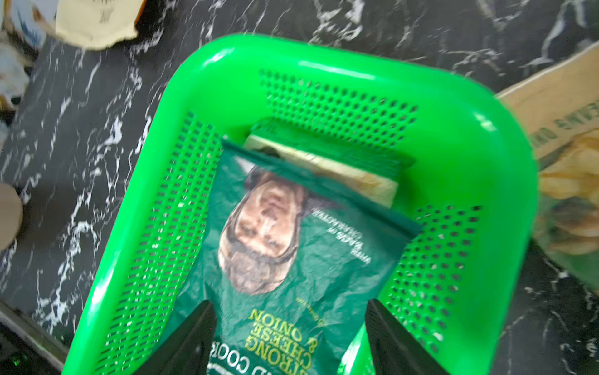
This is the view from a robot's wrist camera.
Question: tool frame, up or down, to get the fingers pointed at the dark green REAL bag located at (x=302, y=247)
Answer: down

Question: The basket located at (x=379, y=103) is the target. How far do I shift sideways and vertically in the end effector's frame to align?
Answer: 6.6 cm right; 7.2 cm up

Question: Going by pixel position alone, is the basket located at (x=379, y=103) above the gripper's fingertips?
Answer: yes

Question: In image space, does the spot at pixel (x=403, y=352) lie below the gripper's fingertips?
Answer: yes

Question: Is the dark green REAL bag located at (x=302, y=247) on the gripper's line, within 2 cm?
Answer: no

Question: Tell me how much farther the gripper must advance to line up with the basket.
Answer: approximately 10.9 cm

